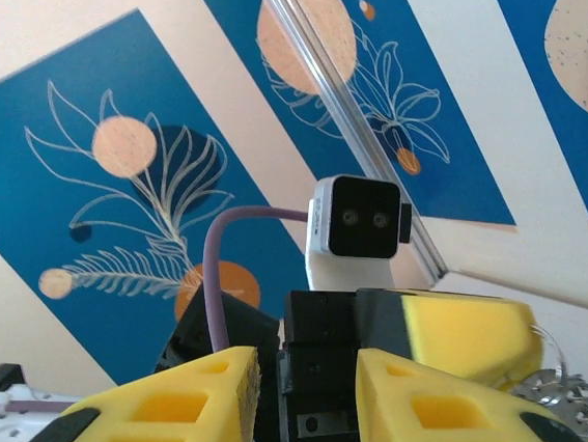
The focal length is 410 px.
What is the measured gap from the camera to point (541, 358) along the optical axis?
0.124 metres

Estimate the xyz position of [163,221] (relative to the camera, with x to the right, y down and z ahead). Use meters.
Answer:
(-0.234, 0.001, 0.736)

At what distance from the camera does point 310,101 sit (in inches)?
31.90

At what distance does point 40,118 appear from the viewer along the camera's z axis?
66.7 centimetres

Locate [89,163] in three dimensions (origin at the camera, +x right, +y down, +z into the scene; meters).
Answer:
(-0.346, -0.098, 0.693)

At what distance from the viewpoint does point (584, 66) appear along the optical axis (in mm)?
405

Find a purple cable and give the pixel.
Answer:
(216, 273)

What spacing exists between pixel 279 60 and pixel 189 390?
0.791 metres

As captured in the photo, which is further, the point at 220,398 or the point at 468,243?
the point at 468,243

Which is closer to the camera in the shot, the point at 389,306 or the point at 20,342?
the point at 389,306

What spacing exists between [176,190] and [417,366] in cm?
70.7

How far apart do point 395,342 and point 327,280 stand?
0.068 meters

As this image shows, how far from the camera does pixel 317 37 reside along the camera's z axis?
0.775 meters

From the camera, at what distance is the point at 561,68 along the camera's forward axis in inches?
16.75

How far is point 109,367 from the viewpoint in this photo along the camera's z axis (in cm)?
71.9

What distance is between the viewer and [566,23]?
0.395m

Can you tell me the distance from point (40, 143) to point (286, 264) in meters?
0.475

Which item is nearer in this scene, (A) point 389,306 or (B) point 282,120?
(A) point 389,306
